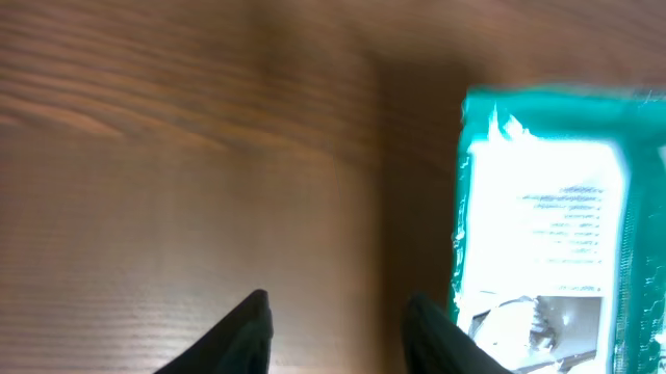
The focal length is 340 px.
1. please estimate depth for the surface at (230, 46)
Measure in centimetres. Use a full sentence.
From the lens, the surface at (230, 46) is about 27.0 cm away.
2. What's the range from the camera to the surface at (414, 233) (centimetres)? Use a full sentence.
The surface at (414, 233) has a depth from the camera of 30.5 cm.
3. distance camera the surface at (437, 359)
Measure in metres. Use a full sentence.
The distance from the camera to the surface at (437, 359) is 0.065 m.
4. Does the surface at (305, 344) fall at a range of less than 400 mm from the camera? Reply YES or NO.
YES
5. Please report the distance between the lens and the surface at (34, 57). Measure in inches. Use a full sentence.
The range from the camera to the surface at (34, 57) is 9.1 in.
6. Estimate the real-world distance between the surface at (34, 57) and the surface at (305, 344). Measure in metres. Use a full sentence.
The estimated distance from the surface at (305, 344) to the surface at (34, 57) is 0.286 m.
